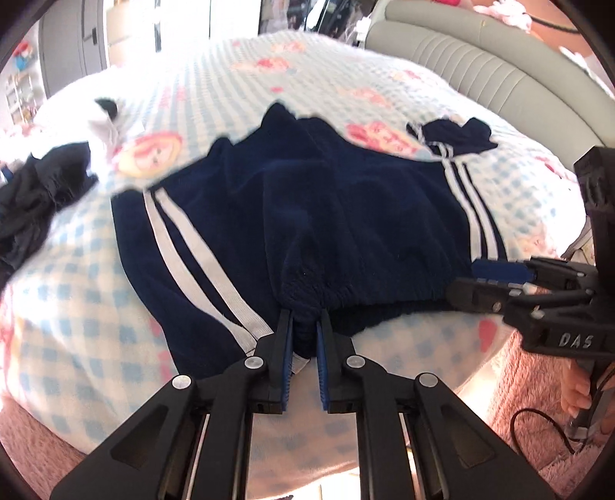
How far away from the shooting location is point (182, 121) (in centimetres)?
32.1

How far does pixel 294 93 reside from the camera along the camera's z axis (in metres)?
0.426

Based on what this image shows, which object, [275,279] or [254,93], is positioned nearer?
[275,279]

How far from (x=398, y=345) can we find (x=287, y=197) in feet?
0.464

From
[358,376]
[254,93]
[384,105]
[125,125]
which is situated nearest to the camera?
[358,376]

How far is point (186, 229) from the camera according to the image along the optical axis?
163mm

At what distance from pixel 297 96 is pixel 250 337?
1.552 feet

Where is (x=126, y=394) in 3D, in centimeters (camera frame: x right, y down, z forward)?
(-11.4, 9.0, 10.1)

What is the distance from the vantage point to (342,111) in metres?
0.396

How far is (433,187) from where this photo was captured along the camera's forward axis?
0.220 metres

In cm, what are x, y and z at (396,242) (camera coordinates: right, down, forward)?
(7.6, -1.0, 18.0)

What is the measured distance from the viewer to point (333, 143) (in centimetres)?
26.5

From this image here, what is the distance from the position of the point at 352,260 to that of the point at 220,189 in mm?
123

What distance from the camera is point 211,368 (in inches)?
4.63

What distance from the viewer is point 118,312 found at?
0.130 meters

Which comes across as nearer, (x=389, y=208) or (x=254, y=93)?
(x=389, y=208)

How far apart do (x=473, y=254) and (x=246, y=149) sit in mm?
258
